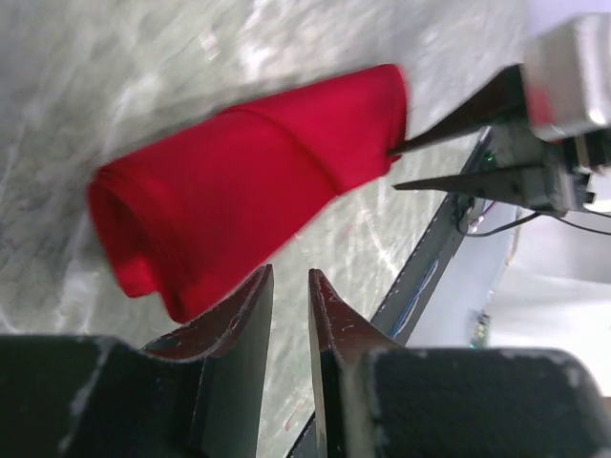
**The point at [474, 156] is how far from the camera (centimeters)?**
54.6 centimeters

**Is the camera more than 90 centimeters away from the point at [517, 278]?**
yep

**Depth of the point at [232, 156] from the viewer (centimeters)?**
17.4 centimeters

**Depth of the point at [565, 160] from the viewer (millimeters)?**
191 millimeters

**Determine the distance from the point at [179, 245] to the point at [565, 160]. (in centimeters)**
19.4 centimeters

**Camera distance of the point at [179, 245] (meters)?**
0.152 meters

